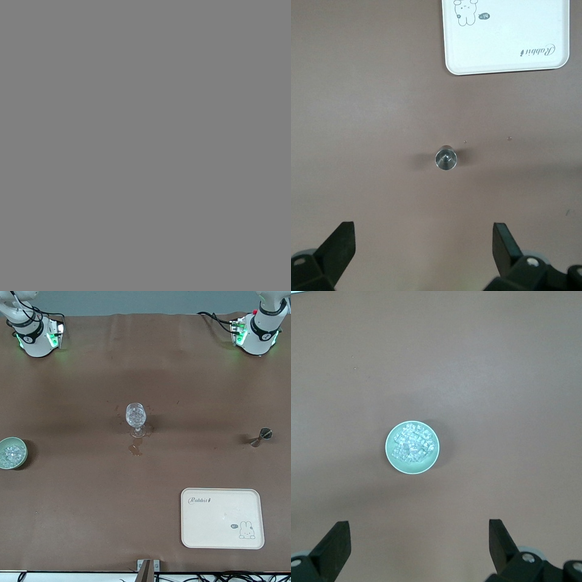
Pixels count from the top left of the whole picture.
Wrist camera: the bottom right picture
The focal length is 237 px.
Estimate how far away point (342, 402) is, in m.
0.627
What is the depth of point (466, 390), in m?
0.631
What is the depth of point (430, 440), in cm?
61.1
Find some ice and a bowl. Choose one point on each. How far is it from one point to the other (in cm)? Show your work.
Ice: pixel (413, 444), depth ≈ 61.4 cm
Bowl: pixel (392, 461), depth ≈ 60.4 cm
Offset across the image ≈ 6.6 cm
Depth offset = 61.4 - 60.4 = 1.0 cm
Total distance = √(offset across the image² + depth offset²) = √(6.6² + 1.0²) = 6.7 cm
